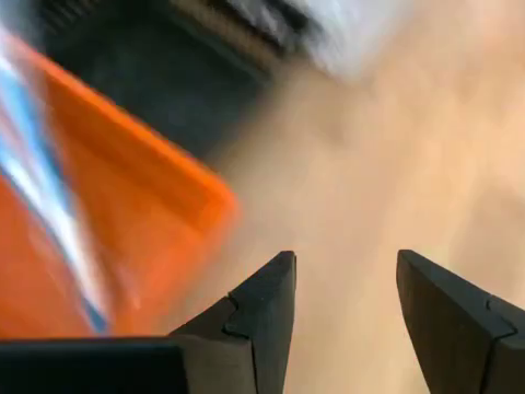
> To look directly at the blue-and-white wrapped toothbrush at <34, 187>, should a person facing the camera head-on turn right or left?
Right
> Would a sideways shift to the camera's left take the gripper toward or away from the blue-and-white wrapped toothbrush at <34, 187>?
Toward
